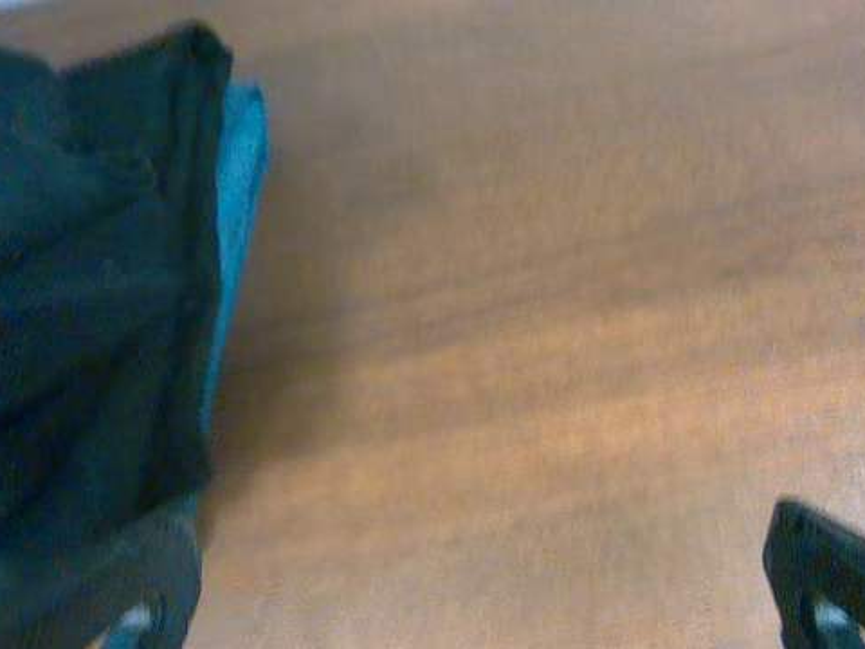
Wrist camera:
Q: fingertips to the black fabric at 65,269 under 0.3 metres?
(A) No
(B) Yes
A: (B) Yes
